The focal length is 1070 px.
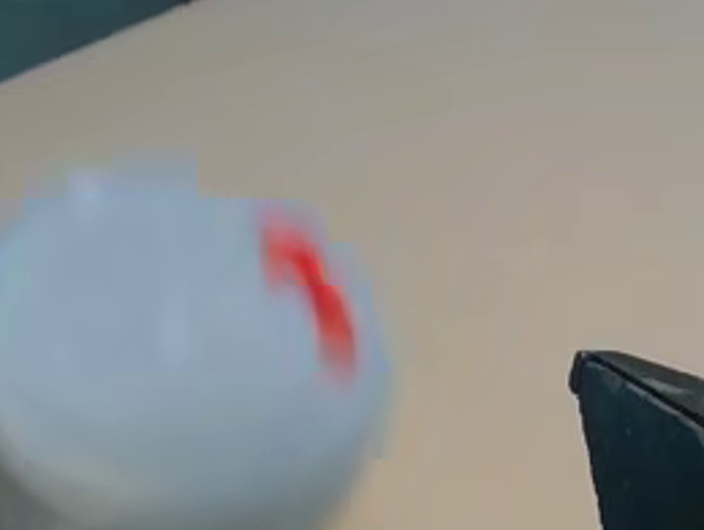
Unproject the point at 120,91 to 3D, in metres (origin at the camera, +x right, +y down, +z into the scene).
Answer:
(-0.176, -0.132, 0.806)

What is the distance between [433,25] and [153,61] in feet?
0.721

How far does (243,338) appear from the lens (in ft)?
0.438

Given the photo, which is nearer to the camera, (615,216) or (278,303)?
(278,303)

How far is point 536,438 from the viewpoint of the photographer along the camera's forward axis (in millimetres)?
421

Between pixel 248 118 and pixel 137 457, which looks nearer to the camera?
pixel 137 457

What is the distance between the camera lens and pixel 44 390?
121 millimetres

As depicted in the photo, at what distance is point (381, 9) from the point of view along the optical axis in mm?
874

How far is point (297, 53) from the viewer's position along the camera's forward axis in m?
0.818

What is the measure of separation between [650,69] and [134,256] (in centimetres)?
61.3

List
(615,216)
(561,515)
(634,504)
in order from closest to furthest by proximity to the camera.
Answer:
(634,504)
(561,515)
(615,216)

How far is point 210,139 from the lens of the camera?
0.705m

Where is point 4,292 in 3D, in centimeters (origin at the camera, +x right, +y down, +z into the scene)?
(-4.3, 0.3, 12.9)

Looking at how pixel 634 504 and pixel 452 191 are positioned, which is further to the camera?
pixel 452 191

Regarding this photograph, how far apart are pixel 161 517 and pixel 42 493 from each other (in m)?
0.014

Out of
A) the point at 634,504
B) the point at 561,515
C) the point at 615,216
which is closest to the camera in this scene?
the point at 634,504

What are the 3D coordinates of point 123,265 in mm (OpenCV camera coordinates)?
(-29, 0, 135)

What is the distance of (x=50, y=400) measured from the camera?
120mm

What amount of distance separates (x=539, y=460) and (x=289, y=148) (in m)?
0.322

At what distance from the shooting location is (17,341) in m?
0.124

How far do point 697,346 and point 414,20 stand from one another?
1.478ft

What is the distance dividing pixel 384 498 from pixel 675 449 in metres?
0.303

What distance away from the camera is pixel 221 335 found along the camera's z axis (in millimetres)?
133
